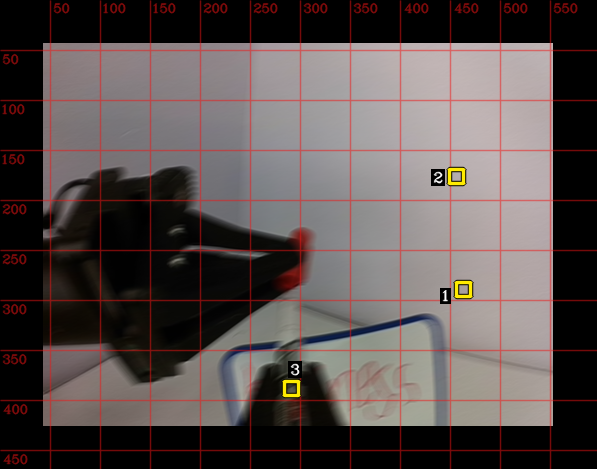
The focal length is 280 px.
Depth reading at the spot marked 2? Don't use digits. fifty-three centimetres
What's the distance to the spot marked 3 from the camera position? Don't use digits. eight centimetres
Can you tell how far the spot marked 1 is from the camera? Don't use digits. fifty-seven centimetres
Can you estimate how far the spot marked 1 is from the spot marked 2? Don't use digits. twenty-seven centimetres
